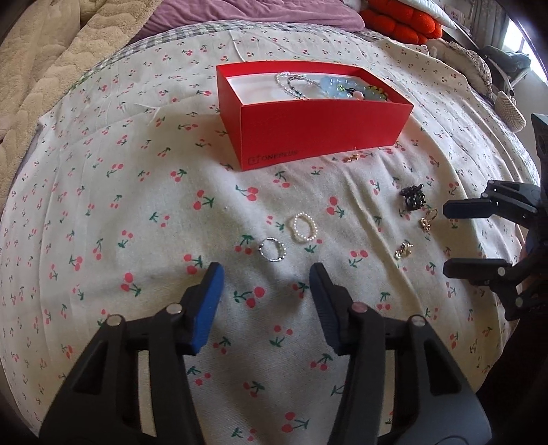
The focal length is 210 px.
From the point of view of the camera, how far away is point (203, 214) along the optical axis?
13.4 cm

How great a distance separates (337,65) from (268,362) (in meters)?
0.280

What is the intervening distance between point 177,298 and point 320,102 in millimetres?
155

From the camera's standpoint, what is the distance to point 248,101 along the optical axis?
153 millimetres

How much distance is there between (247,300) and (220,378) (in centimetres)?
4.9

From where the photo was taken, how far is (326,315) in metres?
0.084

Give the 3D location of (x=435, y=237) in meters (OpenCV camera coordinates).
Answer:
(0.154, 0.019, 0.143)

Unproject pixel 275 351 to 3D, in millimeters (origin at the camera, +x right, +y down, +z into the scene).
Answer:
(6, 74, 97)

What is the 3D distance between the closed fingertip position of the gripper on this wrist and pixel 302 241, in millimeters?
31

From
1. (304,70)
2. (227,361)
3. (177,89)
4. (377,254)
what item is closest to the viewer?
(227,361)

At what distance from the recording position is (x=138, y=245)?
12.1 cm

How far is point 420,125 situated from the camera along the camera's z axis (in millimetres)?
200

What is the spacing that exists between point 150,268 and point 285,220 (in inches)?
3.70

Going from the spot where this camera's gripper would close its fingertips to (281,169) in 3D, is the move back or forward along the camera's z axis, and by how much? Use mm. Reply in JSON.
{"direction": "forward", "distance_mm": 32}

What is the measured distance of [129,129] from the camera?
18.0 centimetres

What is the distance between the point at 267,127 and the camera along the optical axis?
13.2cm

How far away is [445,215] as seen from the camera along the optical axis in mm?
139

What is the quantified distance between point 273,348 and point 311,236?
2.97 inches

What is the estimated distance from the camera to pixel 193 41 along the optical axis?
253 millimetres

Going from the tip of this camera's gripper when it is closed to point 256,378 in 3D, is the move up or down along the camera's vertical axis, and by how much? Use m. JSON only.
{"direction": "down", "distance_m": 0.052}

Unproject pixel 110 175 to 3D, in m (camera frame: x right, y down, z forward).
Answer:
(-0.139, -0.036, 0.150)

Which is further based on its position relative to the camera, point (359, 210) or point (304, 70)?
point (304, 70)

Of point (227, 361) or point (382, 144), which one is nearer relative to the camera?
point (227, 361)

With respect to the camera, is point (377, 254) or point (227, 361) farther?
point (377, 254)

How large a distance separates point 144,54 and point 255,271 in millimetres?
381

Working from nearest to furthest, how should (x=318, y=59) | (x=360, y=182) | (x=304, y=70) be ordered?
1. (x=360, y=182)
2. (x=304, y=70)
3. (x=318, y=59)

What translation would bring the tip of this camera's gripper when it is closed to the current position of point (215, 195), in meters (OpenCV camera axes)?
(-0.033, -0.049, 0.011)
